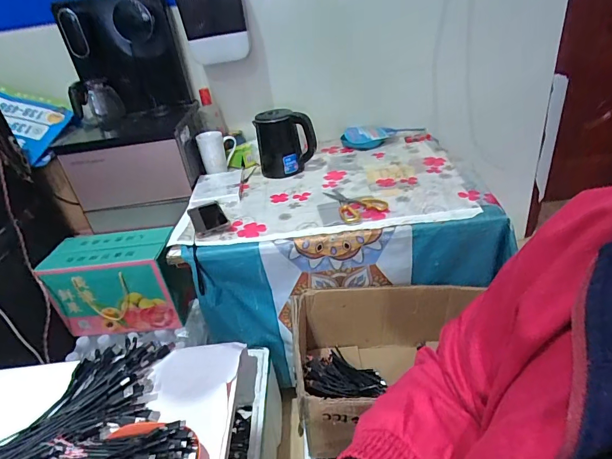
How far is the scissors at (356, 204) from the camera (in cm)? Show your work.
Opposite edges: (323, 192), (388, 206)
Actual size parallel to the image plane ~ 15.9 cm
Size in pixels = sqrt((388 - 323)**2 + (206 - 192)**2) = 66 px
Focal length ~ 390 px
Distance = focal length * actual size / size in pixels = 390 * 15.9 / 66 = 94.0 cm
